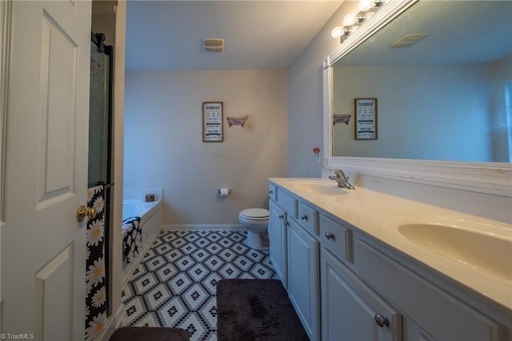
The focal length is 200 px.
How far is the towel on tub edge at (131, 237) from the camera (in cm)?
171.1
